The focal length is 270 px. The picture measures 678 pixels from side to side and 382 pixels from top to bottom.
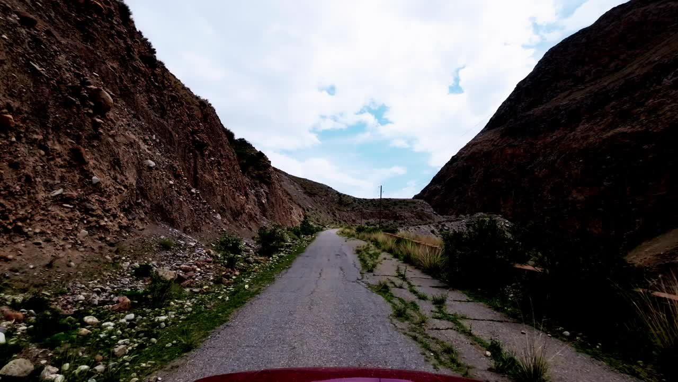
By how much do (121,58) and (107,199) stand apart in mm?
7071

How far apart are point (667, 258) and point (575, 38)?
69.0 metres

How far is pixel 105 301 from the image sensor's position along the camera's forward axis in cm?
474

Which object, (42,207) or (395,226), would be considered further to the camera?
(395,226)

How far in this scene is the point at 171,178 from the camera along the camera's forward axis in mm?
10656

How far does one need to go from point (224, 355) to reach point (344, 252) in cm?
1140

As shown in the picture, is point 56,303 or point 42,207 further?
point 42,207

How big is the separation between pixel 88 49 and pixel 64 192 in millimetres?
6206

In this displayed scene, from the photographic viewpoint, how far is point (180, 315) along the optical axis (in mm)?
4719

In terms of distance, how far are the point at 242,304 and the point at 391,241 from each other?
1242cm

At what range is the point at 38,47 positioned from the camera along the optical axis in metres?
7.40

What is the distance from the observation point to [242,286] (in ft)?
22.4

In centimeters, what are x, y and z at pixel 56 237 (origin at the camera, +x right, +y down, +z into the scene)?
(-576, 96, 551)

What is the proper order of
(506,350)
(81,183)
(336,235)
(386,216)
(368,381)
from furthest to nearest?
1. (386,216)
2. (336,235)
3. (81,183)
4. (506,350)
5. (368,381)

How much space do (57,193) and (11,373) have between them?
5.04m

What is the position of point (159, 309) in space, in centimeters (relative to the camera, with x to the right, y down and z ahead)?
(-320, 210, 482)

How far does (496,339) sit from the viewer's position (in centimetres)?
409

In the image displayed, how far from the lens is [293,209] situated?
3662 cm

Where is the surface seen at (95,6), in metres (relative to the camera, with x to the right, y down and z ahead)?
(-9.29, -7.03, 10.32)

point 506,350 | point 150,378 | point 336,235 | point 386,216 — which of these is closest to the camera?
point 150,378

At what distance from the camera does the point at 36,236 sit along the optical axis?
5.27m

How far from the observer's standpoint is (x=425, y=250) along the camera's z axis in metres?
10.8

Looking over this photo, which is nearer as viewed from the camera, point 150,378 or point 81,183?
point 150,378
